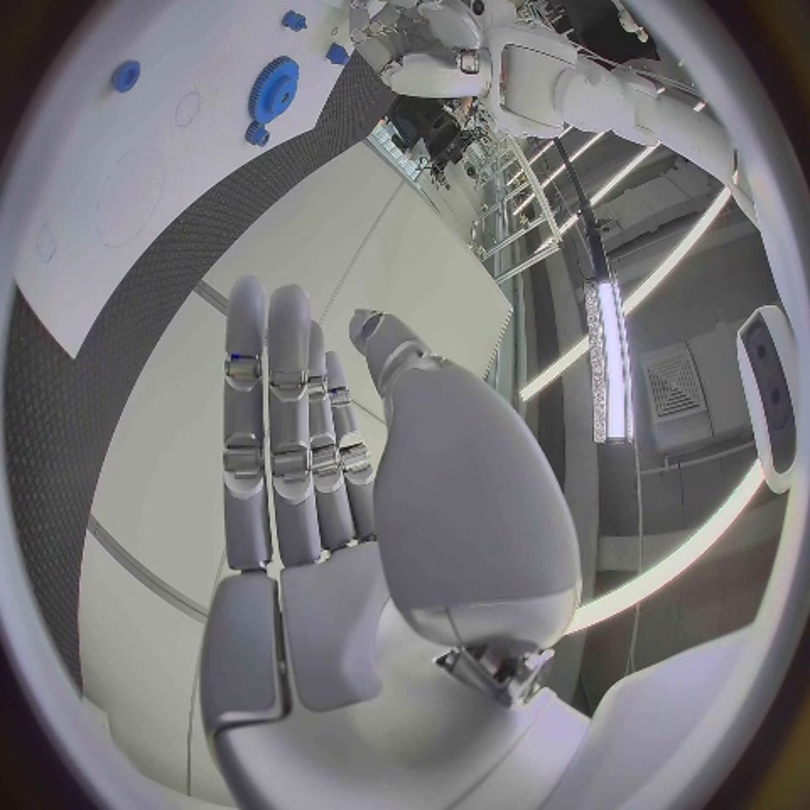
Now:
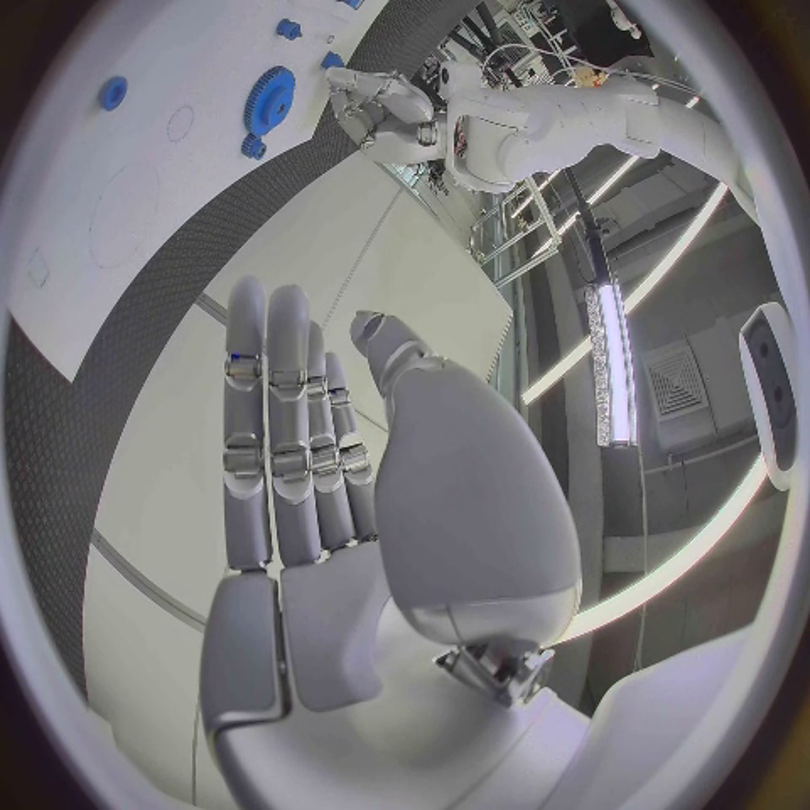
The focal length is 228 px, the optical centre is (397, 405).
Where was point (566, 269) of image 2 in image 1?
[566, 267]
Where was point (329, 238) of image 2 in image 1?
[330, 229]
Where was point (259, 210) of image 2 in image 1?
[260, 197]
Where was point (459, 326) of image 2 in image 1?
[458, 320]
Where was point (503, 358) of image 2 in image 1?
[501, 355]
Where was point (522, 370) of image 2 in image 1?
[520, 367]
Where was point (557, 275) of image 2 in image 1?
[557, 273]
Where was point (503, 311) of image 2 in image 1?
[503, 307]
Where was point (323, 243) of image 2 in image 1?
[323, 234]
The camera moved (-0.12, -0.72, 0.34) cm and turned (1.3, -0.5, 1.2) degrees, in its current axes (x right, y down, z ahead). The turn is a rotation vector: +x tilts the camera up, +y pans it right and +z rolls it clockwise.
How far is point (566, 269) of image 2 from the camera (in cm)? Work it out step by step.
In image 1: (566, 267)
Lens distortion: too large to triangulate
Depth by eye ≈ 236.2 cm
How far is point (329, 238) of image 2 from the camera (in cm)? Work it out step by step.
In image 1: (330, 229)
Lens distortion: too large to triangulate
Depth by eye ≈ 102.5 cm
